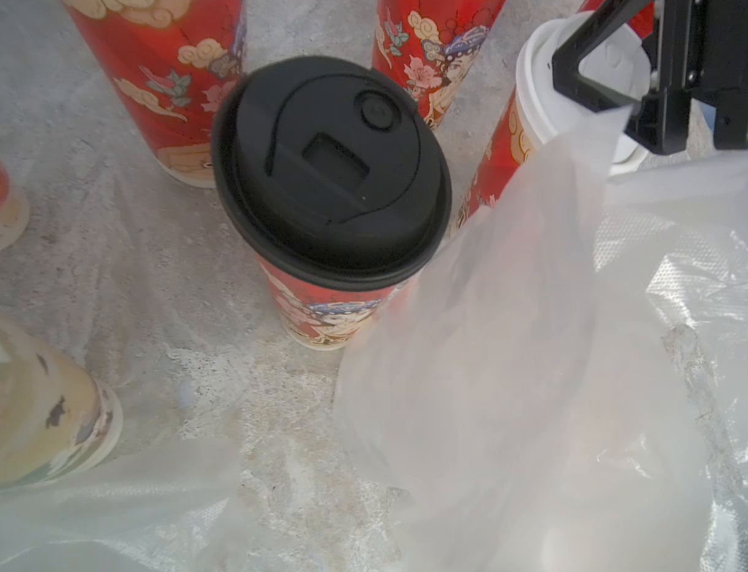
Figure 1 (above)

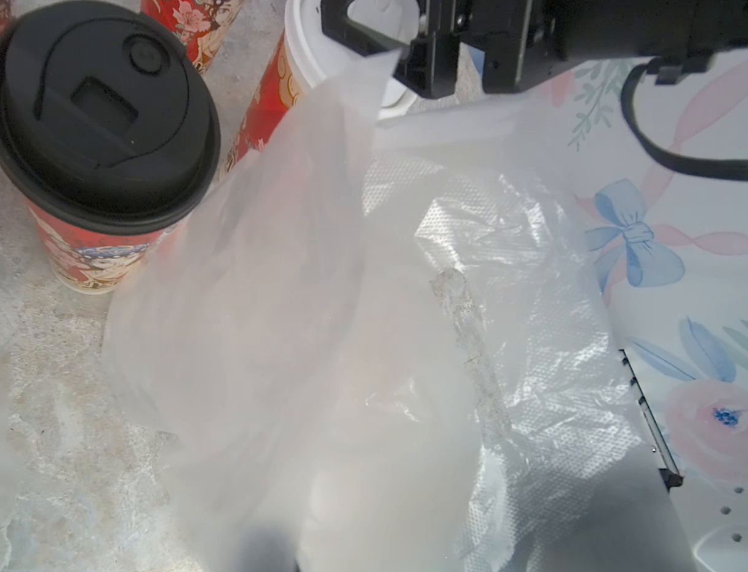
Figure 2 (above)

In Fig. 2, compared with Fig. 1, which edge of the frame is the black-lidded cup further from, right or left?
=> Right
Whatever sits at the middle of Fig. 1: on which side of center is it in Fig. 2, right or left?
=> Left
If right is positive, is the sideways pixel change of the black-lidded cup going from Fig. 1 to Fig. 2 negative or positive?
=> Negative
